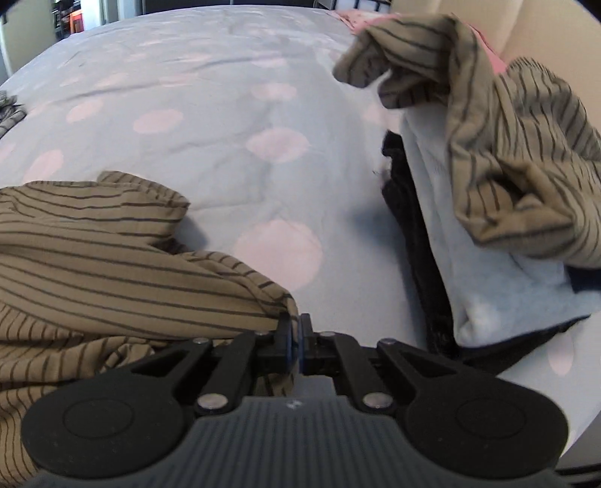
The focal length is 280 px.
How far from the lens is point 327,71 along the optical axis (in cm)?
46.9

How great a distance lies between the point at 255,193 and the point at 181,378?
8.83 inches

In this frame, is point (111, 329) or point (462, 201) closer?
point (462, 201)

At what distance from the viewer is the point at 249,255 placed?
23.0cm

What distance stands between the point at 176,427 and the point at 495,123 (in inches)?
7.30

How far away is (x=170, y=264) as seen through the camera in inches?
6.07

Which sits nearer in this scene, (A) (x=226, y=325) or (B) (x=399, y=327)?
(A) (x=226, y=325)

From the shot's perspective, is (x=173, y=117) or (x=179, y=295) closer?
(x=179, y=295)

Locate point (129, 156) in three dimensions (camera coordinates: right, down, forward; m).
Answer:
(-0.199, -0.115, 0.276)

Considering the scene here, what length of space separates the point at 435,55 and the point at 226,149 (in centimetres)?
24.3

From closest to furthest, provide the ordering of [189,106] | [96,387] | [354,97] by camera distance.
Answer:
[96,387]
[189,106]
[354,97]

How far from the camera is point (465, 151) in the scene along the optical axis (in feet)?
0.352

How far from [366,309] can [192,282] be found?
5.31 inches

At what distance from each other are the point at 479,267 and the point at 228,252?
184mm

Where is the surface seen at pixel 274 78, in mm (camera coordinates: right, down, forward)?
(-41, -303, 420)

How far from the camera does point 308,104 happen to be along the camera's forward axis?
37.7 cm

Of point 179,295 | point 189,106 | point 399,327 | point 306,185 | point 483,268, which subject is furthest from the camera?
point 189,106

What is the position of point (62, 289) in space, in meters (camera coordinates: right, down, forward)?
(-0.154, 0.023, 0.135)

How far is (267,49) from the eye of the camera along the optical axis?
20.23 inches

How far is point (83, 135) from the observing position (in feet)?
0.958

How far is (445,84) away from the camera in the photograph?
0.408 ft

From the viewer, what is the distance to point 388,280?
23.5 centimetres

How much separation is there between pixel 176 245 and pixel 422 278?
193mm
